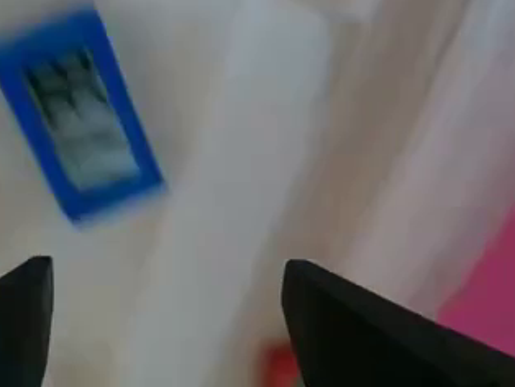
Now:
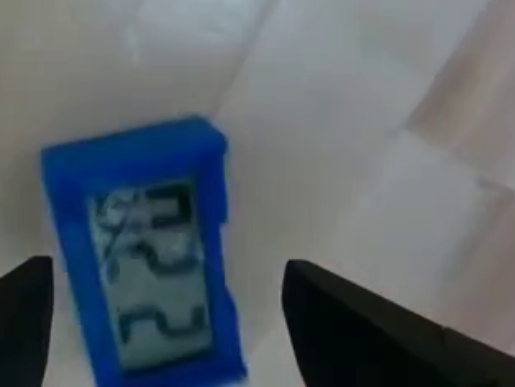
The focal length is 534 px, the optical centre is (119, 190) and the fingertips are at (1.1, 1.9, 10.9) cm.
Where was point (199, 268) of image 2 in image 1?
[113, 115]
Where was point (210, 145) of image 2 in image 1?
[93, 23]
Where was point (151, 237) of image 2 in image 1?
[72, 94]
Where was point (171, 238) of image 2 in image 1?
[86, 93]
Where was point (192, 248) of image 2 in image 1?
[103, 100]
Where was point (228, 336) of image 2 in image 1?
[149, 165]
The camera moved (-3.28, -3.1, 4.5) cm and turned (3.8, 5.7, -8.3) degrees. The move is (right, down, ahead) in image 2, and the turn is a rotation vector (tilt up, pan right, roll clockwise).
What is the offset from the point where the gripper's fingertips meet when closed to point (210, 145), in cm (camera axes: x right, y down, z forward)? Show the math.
In image 1: (93, 23)
Lens distortion: small
Without the rotation = (93, 23) rotated by (-3.8, -5.7, 8.3) degrees = (62, 54)
Parallax in x = 62 - 210 = -148 px
Pixels from centre = 62 - 119 = -57 px
Depth = (focal length * move right - pixels from centre * move ahead) / parallax = (534 * (-3.28) - (-57) * 4.5) / (-148) = (-1751.52 - (-256.5)) / (-148) = -1495.02 / (-148) = 10.1 cm
Right of the camera = (x - centre x) * depth / focal length = (210 - 119) * 10.1 / 534 = 1.7 cm
Down from the camera = (y - centre y) * depth / focal length = (145 - 190) * 10.1 / 534 = -0.9 cm
From the fingertips = (right, down, depth) - fingertips = (1.7, -0.9, 10.1) - (1.1, 1.9, 10.9) = (0.6, -2.8, -0.8) cm
Between the fingers? no
